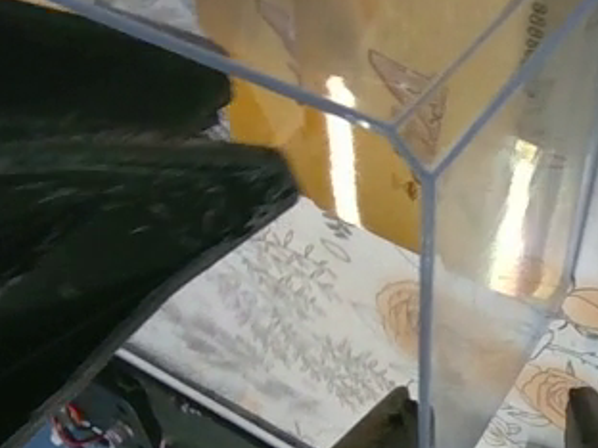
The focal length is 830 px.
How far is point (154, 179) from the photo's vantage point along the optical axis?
0.14 m

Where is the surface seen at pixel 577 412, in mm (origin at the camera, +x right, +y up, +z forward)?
(42, -29, 120)

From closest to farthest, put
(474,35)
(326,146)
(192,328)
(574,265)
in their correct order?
(474,35) < (574,265) < (326,146) < (192,328)

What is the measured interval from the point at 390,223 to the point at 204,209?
6.8cm

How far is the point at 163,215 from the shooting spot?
0.14 m

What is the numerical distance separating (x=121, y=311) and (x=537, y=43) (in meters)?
0.08

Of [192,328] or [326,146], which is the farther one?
[192,328]

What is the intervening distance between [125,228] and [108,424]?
0.36 m

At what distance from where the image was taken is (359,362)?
0.26 meters

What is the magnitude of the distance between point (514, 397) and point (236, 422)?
0.17m

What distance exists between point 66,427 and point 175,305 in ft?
0.80

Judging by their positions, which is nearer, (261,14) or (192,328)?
(261,14)

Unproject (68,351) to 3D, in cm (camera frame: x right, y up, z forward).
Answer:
(-3.6, -2.1, 14.5)

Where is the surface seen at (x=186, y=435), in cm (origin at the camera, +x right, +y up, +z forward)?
(-5.1, -10.1, 41.1)

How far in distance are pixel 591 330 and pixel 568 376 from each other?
0.02 metres

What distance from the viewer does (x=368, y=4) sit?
15.7 centimetres

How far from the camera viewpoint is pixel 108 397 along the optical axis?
1.441 ft

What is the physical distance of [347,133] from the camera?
18.8 centimetres

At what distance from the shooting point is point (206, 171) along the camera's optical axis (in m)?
0.14

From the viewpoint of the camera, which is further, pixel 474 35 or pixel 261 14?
pixel 261 14

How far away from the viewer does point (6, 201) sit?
0.13 metres

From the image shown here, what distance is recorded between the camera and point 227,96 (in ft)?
0.56

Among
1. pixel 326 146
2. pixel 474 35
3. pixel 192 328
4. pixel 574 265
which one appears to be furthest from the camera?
pixel 192 328
